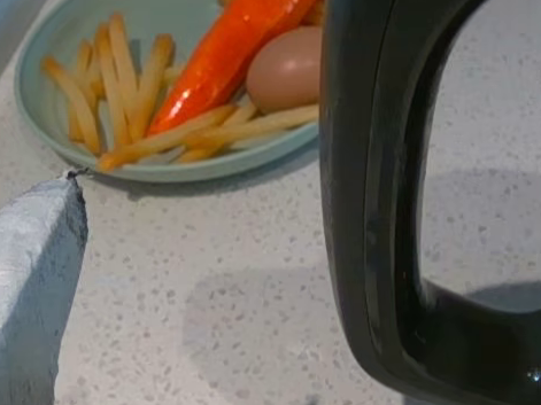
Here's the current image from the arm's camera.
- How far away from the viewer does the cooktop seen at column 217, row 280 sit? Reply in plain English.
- I'd need a view that shows the cooktop, and this one doesn't.
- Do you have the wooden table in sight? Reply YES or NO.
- NO
